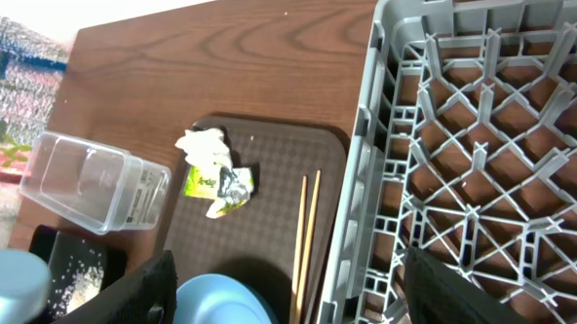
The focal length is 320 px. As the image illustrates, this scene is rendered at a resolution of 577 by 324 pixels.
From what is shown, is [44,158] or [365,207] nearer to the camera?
[365,207]

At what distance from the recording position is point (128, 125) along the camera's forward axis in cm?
66.7

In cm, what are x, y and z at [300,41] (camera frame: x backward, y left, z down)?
(-49.4, -1.9, -19.0)

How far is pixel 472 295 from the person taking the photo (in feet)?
0.23

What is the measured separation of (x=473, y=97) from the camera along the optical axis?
347mm

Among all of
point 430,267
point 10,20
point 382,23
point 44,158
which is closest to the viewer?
point 430,267

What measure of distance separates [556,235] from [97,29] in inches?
39.94

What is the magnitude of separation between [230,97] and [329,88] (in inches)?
7.15

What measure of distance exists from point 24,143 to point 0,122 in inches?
2.77

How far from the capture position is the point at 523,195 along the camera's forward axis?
1.013ft

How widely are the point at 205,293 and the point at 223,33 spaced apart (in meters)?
0.45

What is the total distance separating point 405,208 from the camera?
353 millimetres

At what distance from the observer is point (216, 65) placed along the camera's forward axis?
57.4 centimetres

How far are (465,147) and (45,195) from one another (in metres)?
0.76

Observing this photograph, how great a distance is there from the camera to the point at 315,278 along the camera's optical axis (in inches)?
15.25

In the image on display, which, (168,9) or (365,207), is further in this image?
(168,9)

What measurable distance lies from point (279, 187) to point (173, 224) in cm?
20.7

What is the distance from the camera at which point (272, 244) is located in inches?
17.11

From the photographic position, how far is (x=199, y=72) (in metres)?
0.59

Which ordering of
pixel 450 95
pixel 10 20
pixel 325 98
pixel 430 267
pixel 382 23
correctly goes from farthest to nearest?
1. pixel 10 20
2. pixel 325 98
3. pixel 450 95
4. pixel 382 23
5. pixel 430 267

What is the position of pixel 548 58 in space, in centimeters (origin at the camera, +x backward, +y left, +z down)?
(-29.1, -24.5, -9.8)

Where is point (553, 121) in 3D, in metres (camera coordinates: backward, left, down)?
(-0.291, -0.250, -0.039)
